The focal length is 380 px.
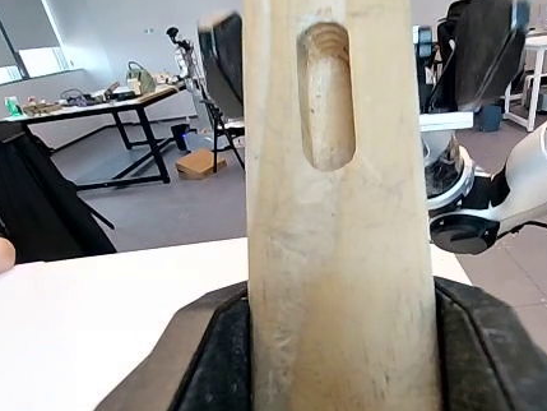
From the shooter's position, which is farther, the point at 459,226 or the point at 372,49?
the point at 459,226

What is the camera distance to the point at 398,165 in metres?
0.077

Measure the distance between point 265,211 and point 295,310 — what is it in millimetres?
22

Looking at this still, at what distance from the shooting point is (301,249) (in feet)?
0.257

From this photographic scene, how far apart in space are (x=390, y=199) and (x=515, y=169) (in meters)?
0.337

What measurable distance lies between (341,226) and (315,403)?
0.117 ft

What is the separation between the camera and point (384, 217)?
7.6cm

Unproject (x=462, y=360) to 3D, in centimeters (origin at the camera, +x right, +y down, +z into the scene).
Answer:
(3.4, 2.8, 6.2)

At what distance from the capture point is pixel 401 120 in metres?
0.080

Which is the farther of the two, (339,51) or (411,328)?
(339,51)

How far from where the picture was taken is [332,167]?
0.087 metres

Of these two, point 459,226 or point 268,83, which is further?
point 459,226

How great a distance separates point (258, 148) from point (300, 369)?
0.047m

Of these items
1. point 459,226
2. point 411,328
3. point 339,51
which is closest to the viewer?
point 411,328

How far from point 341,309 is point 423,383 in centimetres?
2.2

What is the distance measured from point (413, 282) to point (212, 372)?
0.134 feet

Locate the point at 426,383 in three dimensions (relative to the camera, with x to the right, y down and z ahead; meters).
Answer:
(0.029, 0.034, 0.068)

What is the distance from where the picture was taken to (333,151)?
88mm

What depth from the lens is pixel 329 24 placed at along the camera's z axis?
0.294 ft

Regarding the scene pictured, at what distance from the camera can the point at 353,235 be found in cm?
7.6

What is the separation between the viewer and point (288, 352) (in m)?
0.074

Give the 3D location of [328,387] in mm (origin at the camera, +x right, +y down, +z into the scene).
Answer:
(10, 36, 71)

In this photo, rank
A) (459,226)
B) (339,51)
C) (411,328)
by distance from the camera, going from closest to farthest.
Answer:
(411,328) → (339,51) → (459,226)
